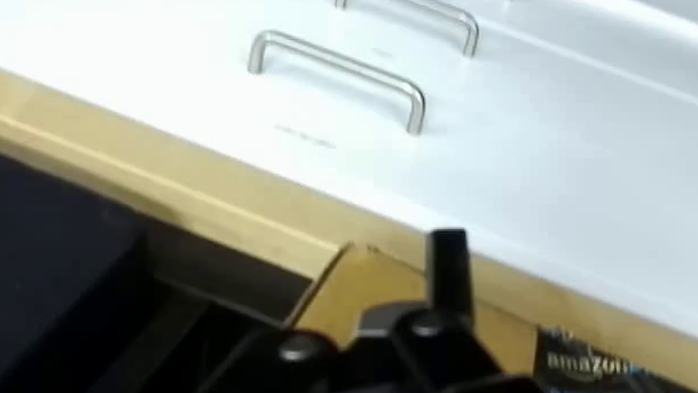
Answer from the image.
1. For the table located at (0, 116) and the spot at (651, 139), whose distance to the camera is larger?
The spot at (651, 139)
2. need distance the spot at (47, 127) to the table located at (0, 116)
23mm
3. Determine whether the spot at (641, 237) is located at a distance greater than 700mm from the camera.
No
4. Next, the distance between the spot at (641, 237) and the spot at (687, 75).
276mm
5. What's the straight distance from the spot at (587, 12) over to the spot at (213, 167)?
451mm
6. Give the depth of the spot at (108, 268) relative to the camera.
349mm
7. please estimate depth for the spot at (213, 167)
443mm
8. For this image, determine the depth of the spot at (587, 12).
753mm
